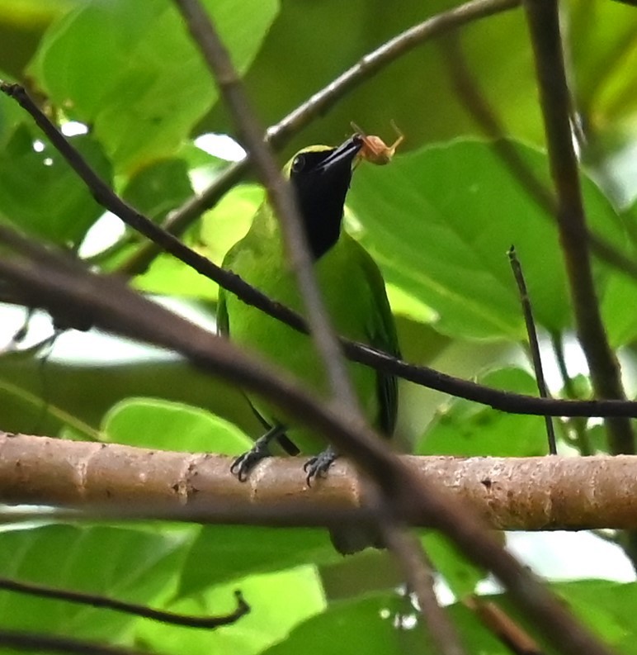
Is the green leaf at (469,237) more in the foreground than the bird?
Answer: Yes
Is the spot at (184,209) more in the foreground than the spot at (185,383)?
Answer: Yes
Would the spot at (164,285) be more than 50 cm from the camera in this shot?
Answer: Yes
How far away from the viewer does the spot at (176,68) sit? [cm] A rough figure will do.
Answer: 67 cm
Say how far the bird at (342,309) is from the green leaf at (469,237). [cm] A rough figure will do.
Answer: 16 cm
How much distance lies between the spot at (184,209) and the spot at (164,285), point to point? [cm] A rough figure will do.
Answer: 5 cm
